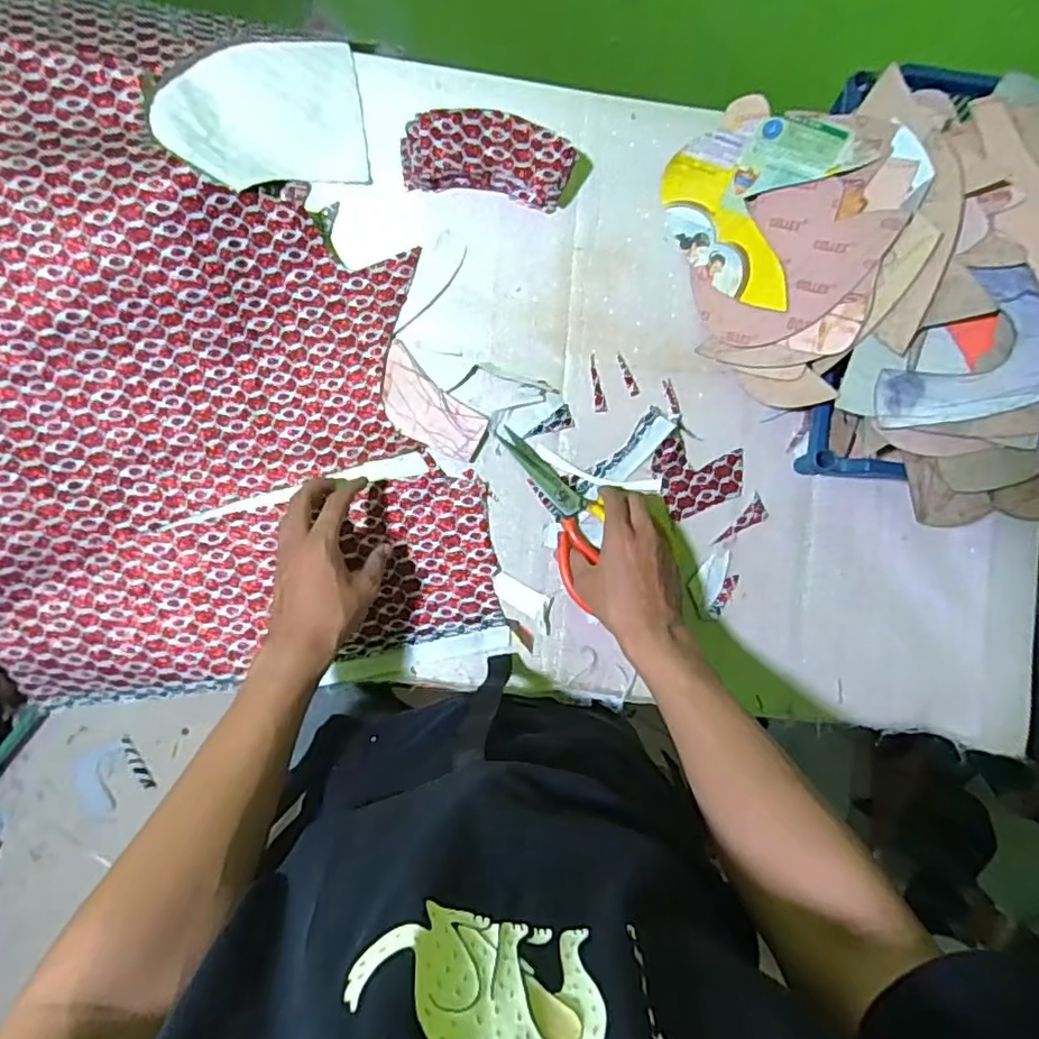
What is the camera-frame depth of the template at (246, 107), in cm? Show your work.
Edges: (148, 115), (363, 116)
True size across the line of sight ≈ 19.6 cm
Size in pixels = √((363 - 148)² + (116 - 115)²) = 215 px
Focal length ≈ 650 px
Depth = focal length × true size / size in pixels = 650 × 19.6 / 215 = 59.3 cm
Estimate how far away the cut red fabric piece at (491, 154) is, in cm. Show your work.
Edges: (400, 140), (576, 169)
True size across the line of sight ≈ 17.0 cm
Size in pixels = √((576 - 400)² + (169 - 140)²) = 178 px
Depth = focal length × true size / size in pixels = 650 × 17.0 / 178 = 62.1 cm
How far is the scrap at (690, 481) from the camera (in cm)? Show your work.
Edges: (650, 469), (743, 469)
True size across the line of sight ≈ 9.3 cm
Size in pixels = 743 - 650 = 93 px
Depth = focal length × true size / size in pixels = 650 × 9.3 / 93 = 65.0 cm
